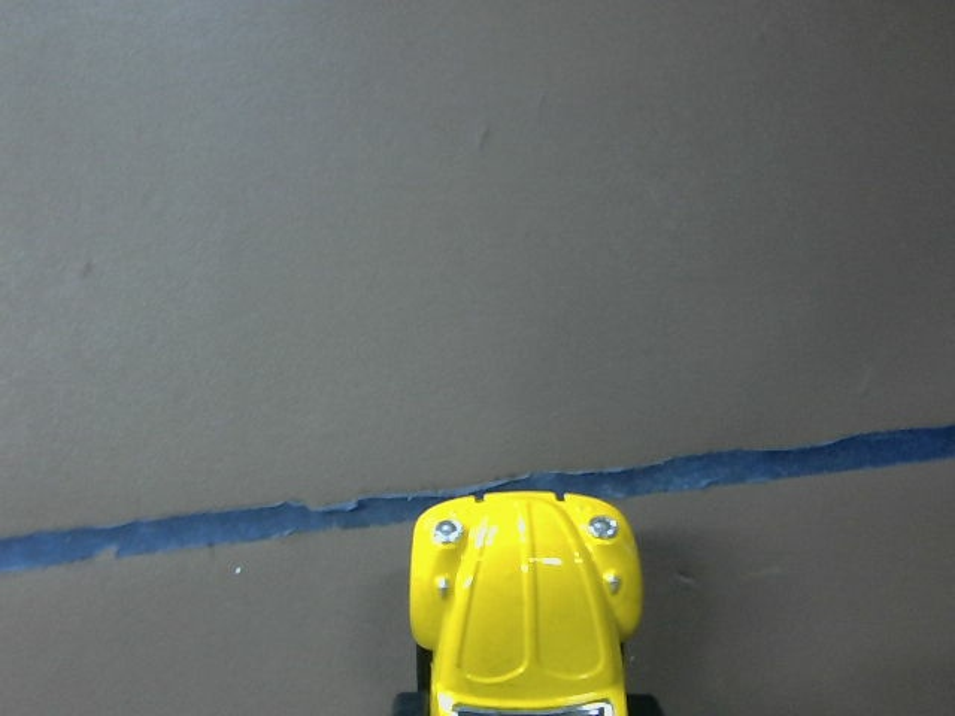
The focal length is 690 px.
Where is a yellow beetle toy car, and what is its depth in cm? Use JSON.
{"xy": [524, 612], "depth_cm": 13.6}
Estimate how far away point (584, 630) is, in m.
0.14
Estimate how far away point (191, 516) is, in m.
0.20
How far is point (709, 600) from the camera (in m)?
0.19
